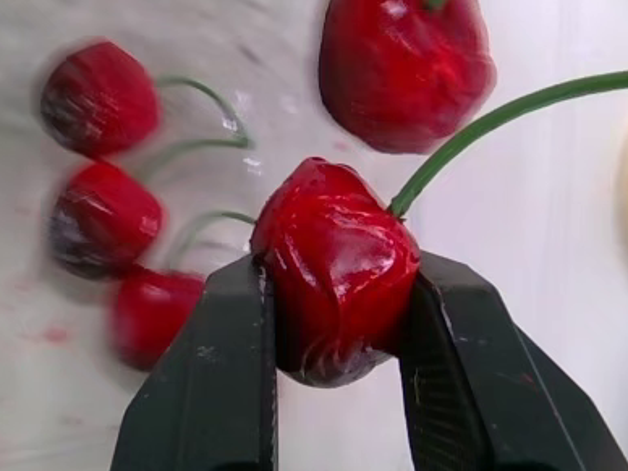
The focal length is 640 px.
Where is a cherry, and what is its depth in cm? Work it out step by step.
Location: (408, 72)
Opposite edges: (319, 66), (482, 27)
Apparent size = sqrt((482 - 319)^2 + (66 - 27)^2) = 168 px
Real size ≈ 2.9 cm
Distance from the camera = focal length * real size / apparent size = 640 * 2.9 / 168 = 11.0 cm
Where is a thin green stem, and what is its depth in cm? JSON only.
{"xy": [203, 220], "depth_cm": 19.6}
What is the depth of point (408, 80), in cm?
10.2
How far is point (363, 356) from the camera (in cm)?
8.7
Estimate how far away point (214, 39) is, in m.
0.199
